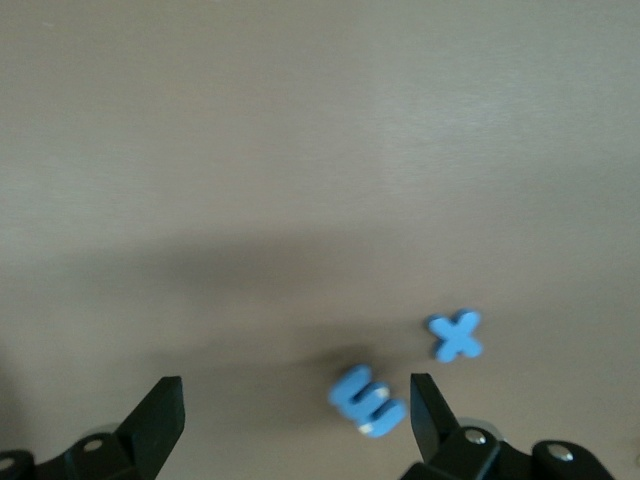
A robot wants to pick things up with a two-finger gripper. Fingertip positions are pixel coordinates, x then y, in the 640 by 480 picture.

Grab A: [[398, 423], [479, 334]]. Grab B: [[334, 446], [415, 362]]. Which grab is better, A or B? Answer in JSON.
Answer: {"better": "B", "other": "finger_hits_object"}

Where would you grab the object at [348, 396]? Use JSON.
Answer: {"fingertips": [[336, 427], [399, 371]]}

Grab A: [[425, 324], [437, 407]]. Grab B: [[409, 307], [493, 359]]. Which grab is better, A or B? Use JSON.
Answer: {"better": "B", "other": "slips"}

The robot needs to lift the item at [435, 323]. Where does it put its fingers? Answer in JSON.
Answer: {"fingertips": [[434, 396], [471, 265]]}

